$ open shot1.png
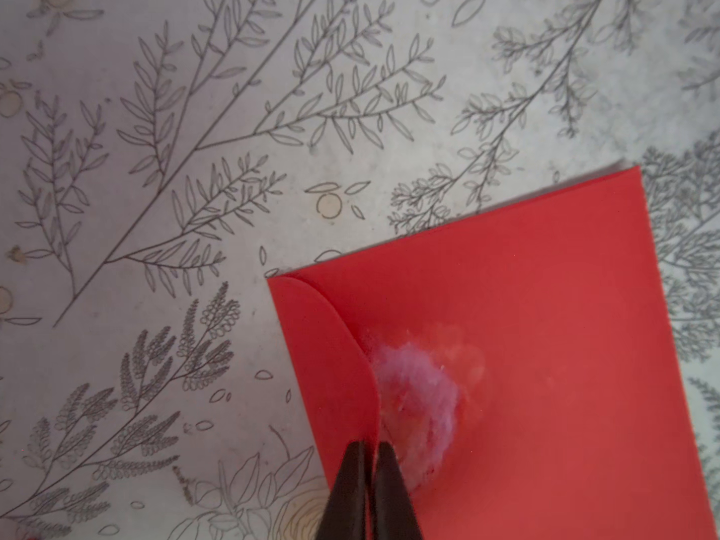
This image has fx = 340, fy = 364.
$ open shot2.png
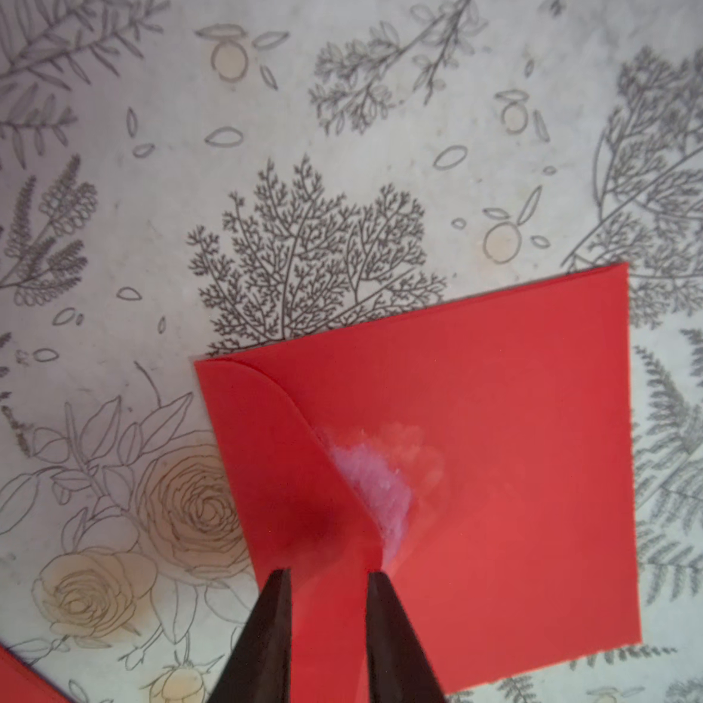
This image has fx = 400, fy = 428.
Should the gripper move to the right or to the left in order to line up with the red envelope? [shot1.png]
right
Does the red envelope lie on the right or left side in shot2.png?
right
